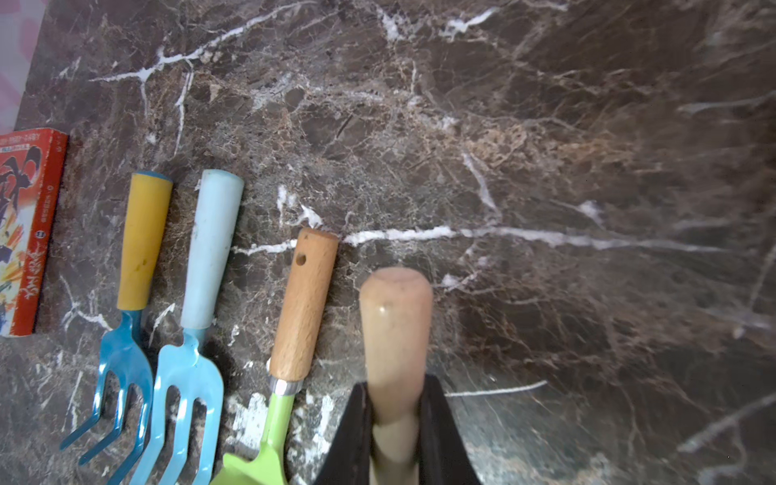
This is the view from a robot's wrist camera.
### Assuming they are the same real size, which would fill more of this camera's frame, the hand rake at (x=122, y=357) or the wooden handle at (x=305, y=288)?
the wooden handle

### If every pixel's y is replaced by the image height minus y, which side of the wooden handle at (x=305, y=288) does the hand rake land on, right or left?
left

### Gust hitting the yellow handle at (x=152, y=186) on its outward-facing side: would it move left or right in the photo?
right

### Setting something down next to the hand rake but not between the hand rake and the wooden handle at (x=305, y=288), which side of the hand rake should it go, left or right?
left

### If you ran a tape measure from the lens to each object, which of the wooden handle at (x=305, y=288) or the hand rake would give the smaller reading?
the wooden handle

### Zoomed in at the bottom of this image and scrolling up, which of the yellow handle at (x=152, y=186) or the wooden handle at (x=305, y=288) comes into view first?
the wooden handle

